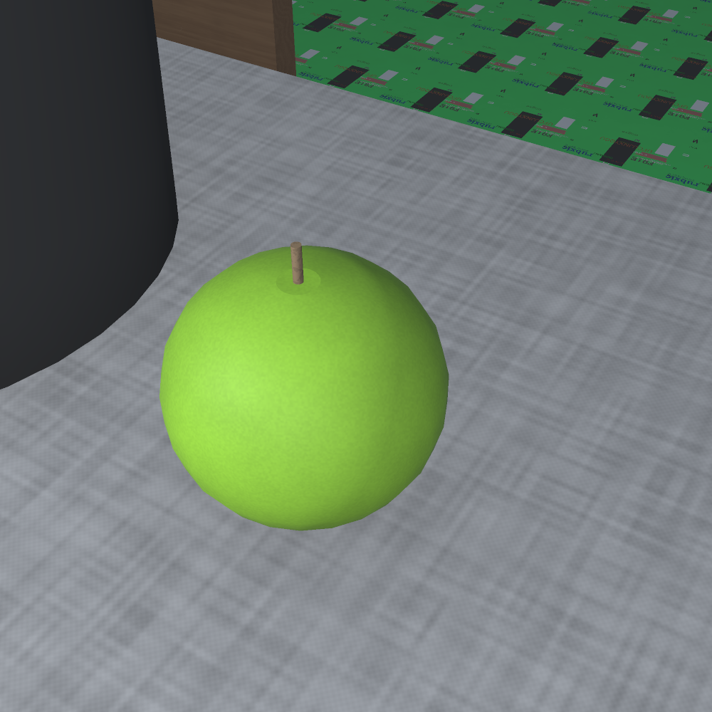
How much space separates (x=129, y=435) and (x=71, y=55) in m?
0.105

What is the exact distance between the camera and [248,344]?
0.225 metres

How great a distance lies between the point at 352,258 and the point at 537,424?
0.081m

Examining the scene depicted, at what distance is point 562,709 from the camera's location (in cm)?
22.5

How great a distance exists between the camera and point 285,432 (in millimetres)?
222

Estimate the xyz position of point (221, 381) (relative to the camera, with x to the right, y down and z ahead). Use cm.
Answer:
(-3.0, 0.6, 22.5)

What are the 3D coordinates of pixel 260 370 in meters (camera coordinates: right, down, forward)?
(-0.021, 0.003, 0.222)

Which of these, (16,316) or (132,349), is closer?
(16,316)

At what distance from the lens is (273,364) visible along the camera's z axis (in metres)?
0.222

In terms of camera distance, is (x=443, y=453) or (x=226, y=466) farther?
(x=443, y=453)

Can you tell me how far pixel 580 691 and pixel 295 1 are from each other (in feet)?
8.779

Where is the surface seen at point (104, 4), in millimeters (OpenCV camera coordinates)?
(-69, -96, 278)

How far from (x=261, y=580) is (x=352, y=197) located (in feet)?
0.574

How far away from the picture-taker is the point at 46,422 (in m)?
0.295

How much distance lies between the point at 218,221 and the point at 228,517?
139 mm

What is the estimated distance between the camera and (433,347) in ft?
0.795

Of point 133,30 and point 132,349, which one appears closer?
point 133,30

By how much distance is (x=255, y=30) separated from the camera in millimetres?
1315

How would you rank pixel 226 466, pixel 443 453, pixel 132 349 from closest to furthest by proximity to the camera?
pixel 226 466
pixel 443 453
pixel 132 349

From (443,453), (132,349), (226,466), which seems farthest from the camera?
(132,349)

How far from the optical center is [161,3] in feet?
4.520

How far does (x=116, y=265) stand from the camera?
319 millimetres

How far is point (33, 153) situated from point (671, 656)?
0.204 m
